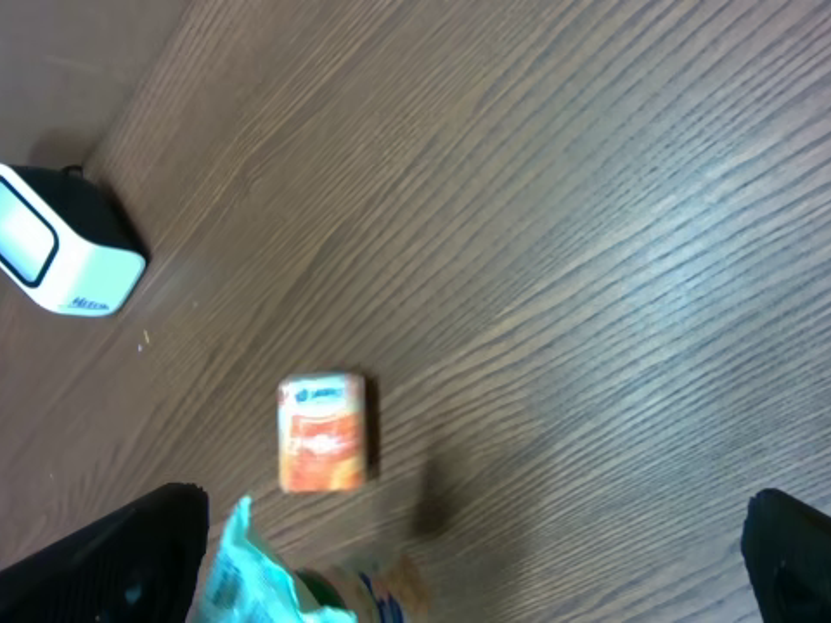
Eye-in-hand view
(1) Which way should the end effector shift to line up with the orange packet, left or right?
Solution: Pretty sure it's left.
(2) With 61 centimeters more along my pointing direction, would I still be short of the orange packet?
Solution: No.
